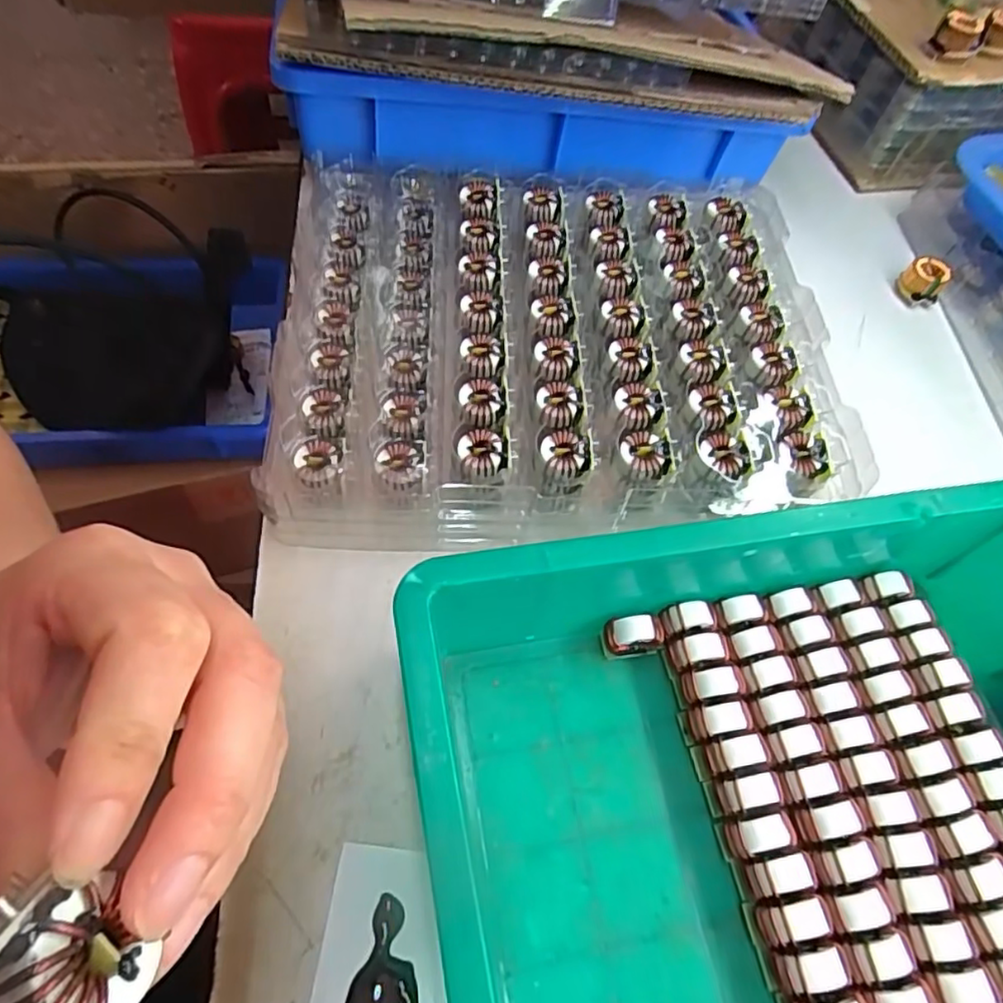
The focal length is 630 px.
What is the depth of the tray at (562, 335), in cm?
36.3
